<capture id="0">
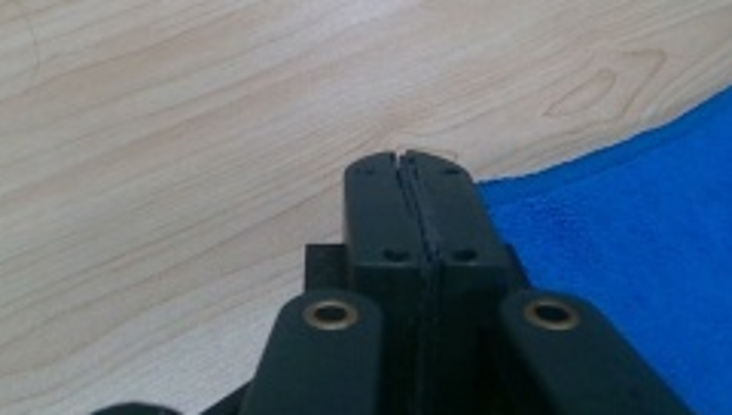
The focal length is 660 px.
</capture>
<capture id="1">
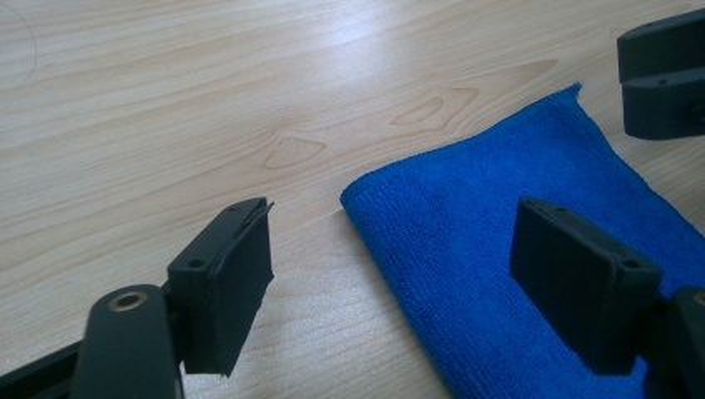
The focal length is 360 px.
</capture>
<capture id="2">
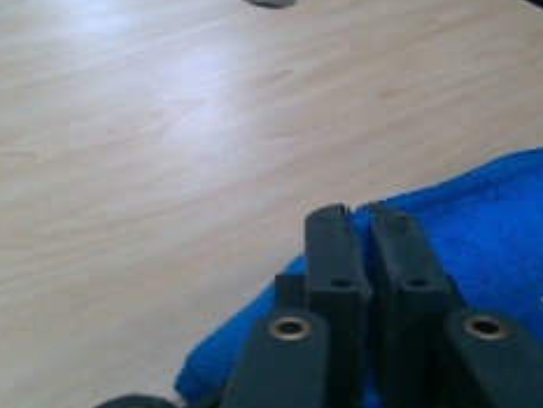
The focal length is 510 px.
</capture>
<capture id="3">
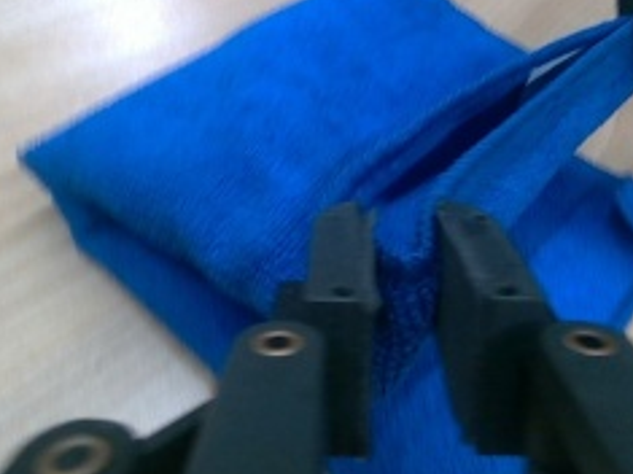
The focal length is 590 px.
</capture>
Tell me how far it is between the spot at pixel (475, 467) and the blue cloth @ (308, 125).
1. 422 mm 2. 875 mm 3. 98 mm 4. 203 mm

3

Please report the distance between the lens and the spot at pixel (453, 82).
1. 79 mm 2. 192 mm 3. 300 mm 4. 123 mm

2

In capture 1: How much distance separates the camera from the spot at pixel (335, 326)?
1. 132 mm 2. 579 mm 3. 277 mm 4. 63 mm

1

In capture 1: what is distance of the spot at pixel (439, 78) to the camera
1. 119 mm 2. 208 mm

2

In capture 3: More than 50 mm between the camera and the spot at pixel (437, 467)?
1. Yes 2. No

1

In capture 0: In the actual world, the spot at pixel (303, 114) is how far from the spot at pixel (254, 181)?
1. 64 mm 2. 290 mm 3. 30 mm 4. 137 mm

3

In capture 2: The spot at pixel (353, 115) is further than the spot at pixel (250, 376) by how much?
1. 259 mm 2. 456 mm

1

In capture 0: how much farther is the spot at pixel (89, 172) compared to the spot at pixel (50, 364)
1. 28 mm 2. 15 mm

1

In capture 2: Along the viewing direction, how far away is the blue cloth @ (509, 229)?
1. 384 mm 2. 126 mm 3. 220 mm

2

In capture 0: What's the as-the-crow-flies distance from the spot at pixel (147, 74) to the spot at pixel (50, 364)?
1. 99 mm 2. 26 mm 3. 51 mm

1

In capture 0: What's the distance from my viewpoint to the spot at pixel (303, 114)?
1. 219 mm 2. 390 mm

1

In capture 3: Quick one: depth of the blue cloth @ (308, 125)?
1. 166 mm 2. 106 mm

1

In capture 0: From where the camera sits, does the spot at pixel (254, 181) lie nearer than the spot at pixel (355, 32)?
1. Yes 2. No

1

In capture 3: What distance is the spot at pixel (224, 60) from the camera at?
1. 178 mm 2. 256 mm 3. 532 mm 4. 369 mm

1

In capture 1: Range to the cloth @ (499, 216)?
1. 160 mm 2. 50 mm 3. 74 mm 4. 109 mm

1

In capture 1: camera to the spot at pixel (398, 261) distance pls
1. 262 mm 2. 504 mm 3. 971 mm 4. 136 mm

4

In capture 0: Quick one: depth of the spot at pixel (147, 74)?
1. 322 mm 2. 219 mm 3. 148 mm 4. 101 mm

2

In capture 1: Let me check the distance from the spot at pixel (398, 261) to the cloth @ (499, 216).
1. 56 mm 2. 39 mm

1

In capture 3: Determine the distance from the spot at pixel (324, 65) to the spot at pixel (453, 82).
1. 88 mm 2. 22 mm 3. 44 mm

3

